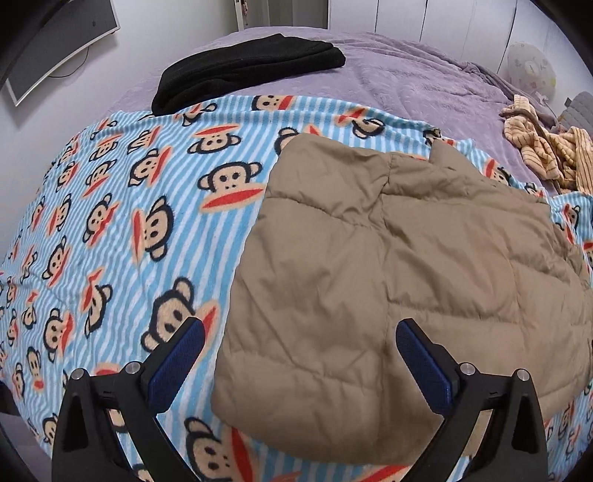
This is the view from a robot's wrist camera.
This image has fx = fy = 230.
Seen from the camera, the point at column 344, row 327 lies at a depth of 13.5 cm.
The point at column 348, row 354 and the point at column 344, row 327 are 1.8 cm apart.
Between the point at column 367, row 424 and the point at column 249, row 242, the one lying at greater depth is the point at column 249, row 242.
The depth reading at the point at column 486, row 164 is 29.1 cm.
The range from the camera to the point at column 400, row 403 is 10.4 cm.
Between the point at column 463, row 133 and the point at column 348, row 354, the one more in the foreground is the point at column 348, row 354.
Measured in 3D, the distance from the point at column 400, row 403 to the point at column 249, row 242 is 14.8 cm.
